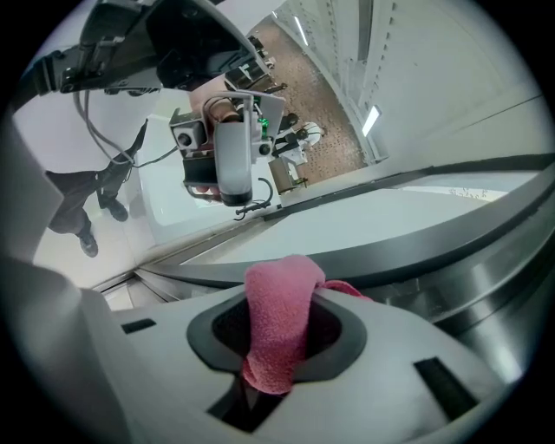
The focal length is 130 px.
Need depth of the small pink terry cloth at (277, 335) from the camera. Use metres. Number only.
0.07
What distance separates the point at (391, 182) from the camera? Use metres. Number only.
1.23
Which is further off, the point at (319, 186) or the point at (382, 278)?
point at (319, 186)
